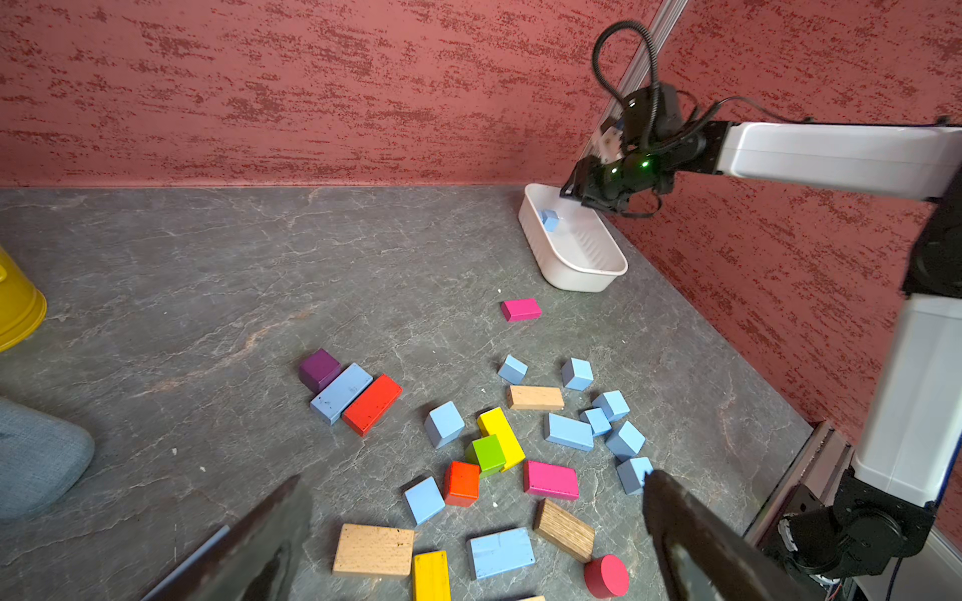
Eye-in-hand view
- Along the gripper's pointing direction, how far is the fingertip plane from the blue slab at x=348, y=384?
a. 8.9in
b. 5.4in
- a
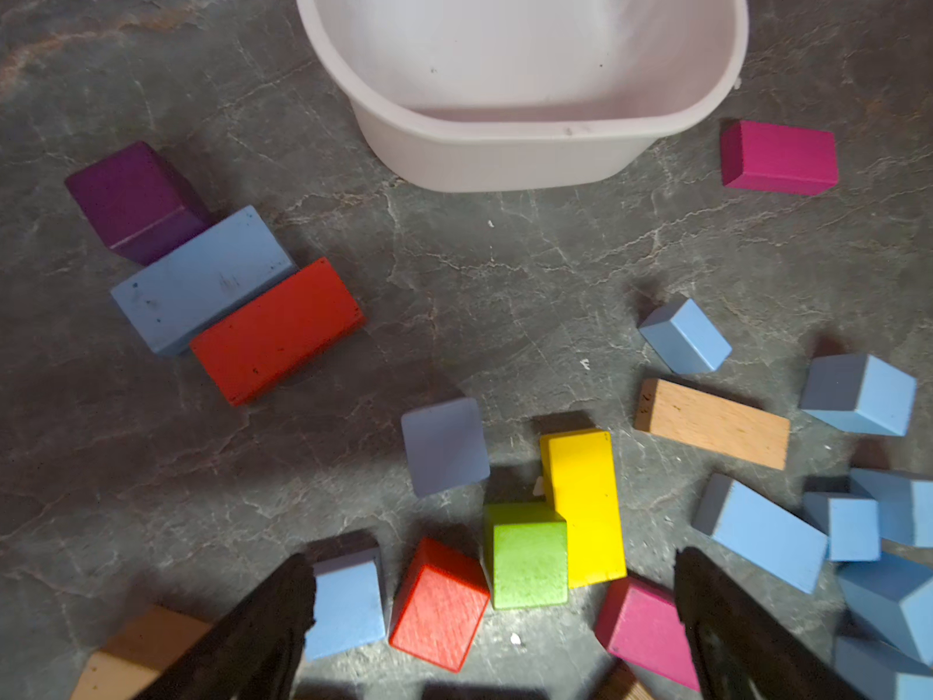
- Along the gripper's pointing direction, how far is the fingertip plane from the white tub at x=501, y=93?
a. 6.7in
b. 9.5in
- a
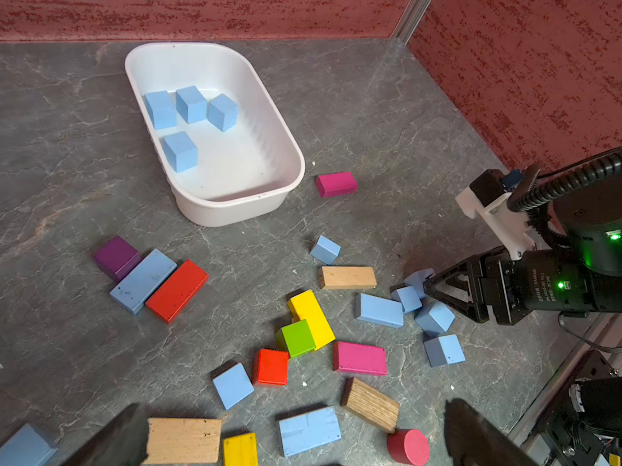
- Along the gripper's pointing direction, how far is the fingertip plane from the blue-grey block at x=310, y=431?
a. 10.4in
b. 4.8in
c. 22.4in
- b
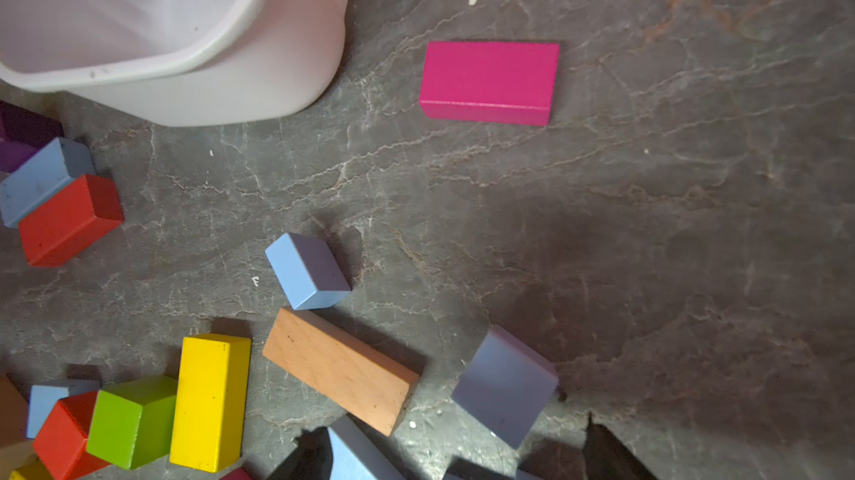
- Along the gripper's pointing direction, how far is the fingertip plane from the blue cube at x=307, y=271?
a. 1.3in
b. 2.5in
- b
